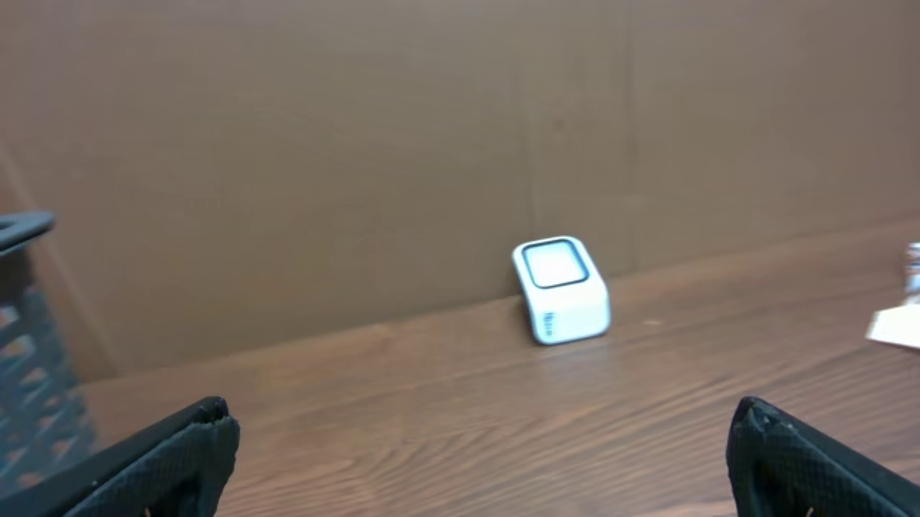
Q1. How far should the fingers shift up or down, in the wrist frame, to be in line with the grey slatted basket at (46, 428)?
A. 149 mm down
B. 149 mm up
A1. A

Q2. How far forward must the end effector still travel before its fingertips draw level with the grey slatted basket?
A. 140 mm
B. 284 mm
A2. A

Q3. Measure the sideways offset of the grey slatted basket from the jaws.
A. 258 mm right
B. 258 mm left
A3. B

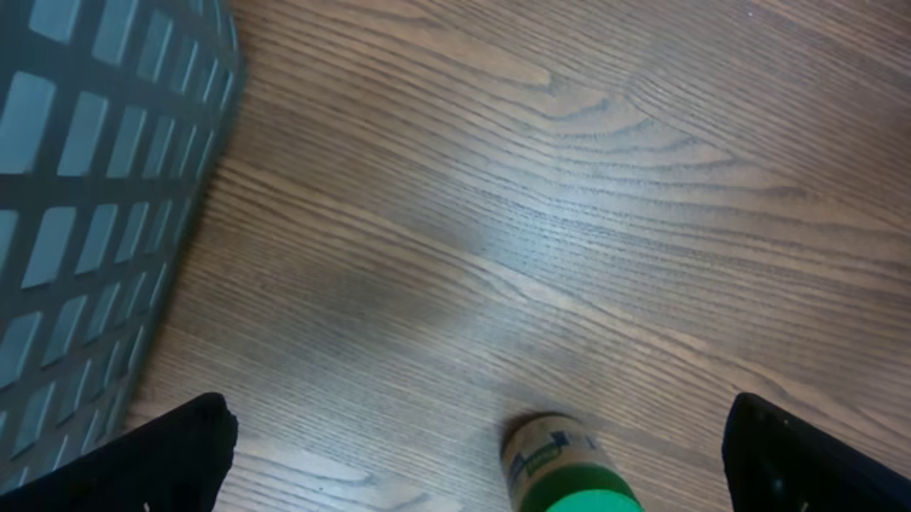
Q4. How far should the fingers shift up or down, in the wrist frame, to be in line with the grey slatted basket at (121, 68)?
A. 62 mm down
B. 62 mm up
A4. B

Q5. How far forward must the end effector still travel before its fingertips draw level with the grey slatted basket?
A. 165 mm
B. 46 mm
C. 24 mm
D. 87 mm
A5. D

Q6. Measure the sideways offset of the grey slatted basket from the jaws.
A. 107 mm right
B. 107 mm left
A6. B

